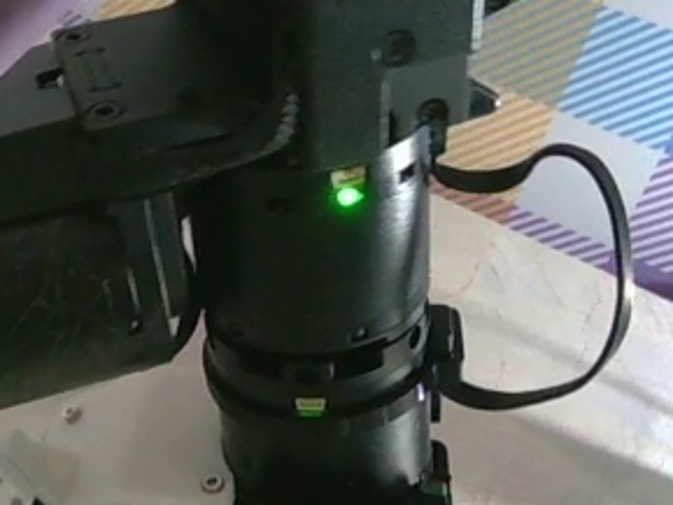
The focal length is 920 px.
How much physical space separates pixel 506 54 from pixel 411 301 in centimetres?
58.7

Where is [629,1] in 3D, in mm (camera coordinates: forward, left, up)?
(704, -219, 190)

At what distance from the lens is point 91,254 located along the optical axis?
0.167m

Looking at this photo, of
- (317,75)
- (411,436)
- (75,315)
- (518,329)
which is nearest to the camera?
(317,75)

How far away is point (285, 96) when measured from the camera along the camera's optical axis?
0.156 meters

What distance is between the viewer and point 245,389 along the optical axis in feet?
0.701

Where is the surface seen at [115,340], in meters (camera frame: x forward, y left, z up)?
(0.176, 0.043, -0.017)

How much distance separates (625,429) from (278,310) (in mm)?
381

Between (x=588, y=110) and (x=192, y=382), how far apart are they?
22.46 inches

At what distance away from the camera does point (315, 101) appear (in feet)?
0.502

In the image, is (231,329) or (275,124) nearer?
(275,124)

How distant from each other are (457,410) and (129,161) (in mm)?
360

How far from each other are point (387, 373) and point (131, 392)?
0.077 meters

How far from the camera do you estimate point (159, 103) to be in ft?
0.534

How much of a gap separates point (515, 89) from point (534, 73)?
20mm

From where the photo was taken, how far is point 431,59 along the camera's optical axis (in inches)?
6.05

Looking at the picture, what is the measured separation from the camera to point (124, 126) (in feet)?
0.520

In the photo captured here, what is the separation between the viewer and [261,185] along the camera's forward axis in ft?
0.578

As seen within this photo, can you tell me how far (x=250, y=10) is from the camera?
151mm

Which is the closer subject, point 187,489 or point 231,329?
point 231,329

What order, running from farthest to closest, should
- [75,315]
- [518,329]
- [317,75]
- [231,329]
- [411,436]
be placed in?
[518,329] → [411,436] → [231,329] → [75,315] → [317,75]

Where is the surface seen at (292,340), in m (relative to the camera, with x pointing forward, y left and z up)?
(0.198, 0.010, -0.019)

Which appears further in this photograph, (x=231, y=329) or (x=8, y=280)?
(x=231, y=329)
